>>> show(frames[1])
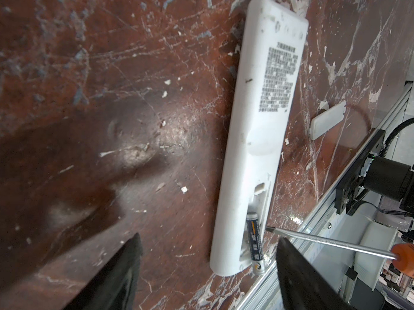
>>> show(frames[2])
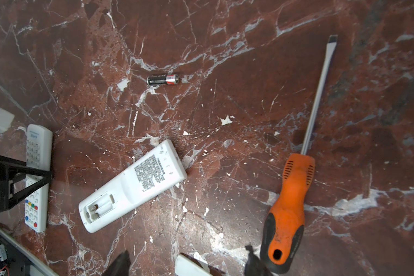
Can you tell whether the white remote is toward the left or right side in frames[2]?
left

